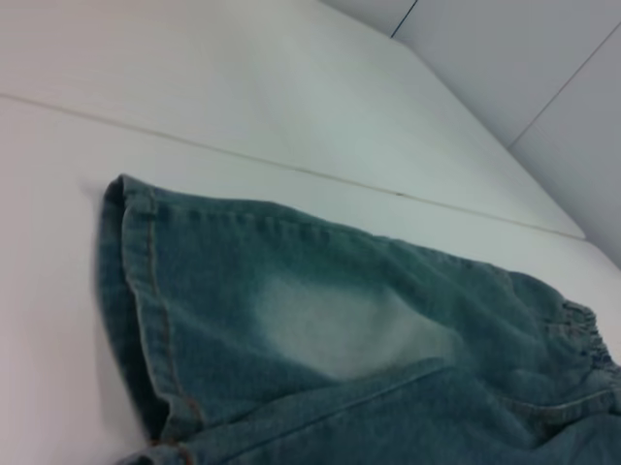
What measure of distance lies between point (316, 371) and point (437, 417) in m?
0.075

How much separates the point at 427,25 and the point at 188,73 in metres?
0.790

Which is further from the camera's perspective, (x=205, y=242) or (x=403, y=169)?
(x=403, y=169)

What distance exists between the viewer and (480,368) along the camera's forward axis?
1.390ft

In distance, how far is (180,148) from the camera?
45.5 cm

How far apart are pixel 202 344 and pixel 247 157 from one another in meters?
0.240

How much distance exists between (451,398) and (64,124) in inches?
11.95

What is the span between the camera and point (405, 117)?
0.867 meters

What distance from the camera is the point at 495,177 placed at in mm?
893

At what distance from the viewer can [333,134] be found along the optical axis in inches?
25.84

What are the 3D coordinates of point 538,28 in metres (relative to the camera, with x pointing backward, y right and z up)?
(-1.039, 0.407, 0.361)

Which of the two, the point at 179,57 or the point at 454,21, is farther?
the point at 454,21

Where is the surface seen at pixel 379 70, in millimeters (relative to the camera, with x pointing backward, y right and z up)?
(-997, 127, 279)

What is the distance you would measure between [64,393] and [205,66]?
42.0 centimetres

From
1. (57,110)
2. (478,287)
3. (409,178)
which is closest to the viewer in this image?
(57,110)

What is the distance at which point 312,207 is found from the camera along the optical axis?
502 mm

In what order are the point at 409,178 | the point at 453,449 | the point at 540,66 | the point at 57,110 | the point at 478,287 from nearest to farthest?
the point at 453,449 → the point at 57,110 → the point at 478,287 → the point at 409,178 → the point at 540,66

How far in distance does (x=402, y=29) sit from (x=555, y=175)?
476 millimetres

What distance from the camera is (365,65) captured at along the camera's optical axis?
3.184 feet

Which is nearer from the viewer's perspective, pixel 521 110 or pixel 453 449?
pixel 453 449

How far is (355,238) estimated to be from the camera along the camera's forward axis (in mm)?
468

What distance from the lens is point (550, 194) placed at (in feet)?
3.303

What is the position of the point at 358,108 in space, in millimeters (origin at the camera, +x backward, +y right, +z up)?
(-774, 71, 166)
